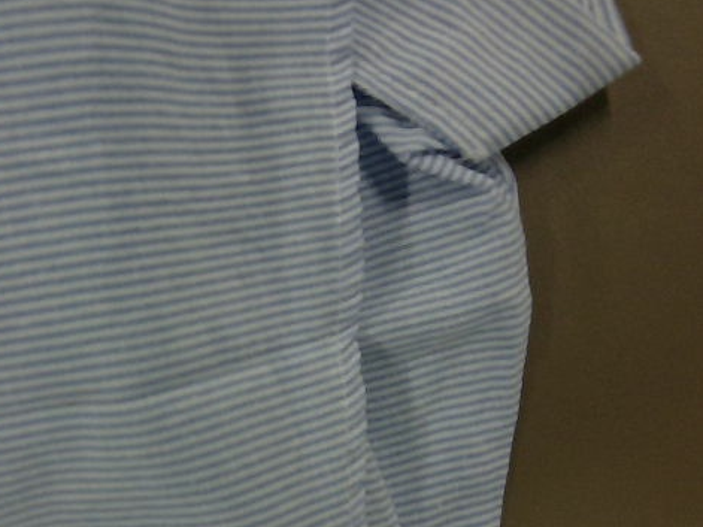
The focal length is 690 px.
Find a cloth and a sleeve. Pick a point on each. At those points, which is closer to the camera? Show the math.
Cloth: at (123, 194), depth ~ 14.2 cm
Sleeve: at (484, 38), depth ~ 16.7 cm
Comparison: 14.2 < 16.7
Closer: cloth
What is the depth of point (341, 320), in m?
0.164
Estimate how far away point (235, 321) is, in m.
0.155
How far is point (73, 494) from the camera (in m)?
0.150
